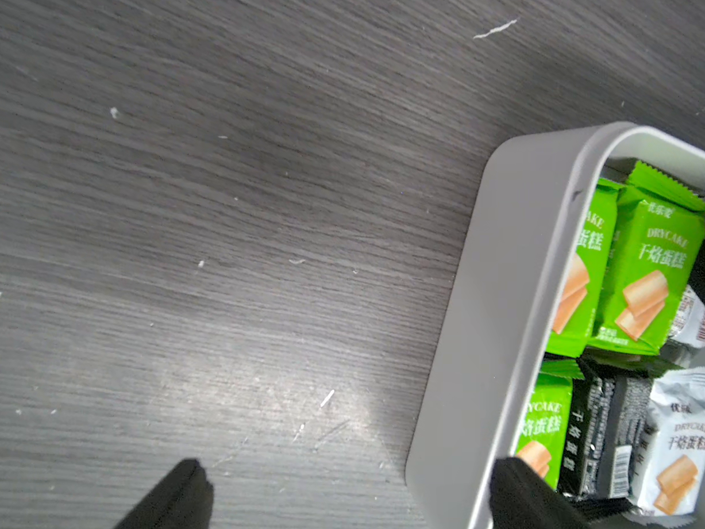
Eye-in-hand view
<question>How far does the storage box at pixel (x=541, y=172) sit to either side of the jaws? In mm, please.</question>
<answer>77 millimeters right</answer>
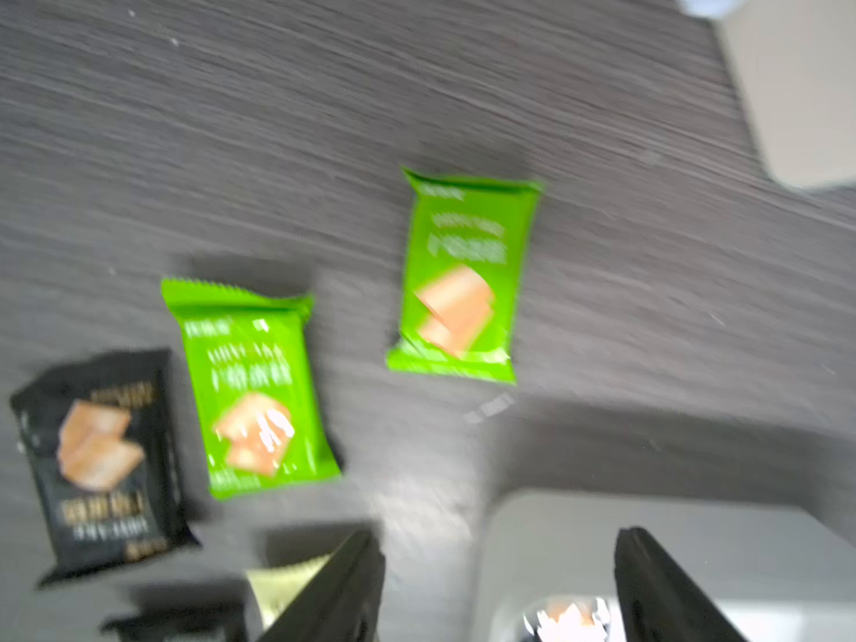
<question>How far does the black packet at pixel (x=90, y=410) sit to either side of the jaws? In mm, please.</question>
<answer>146 millimeters left</answer>
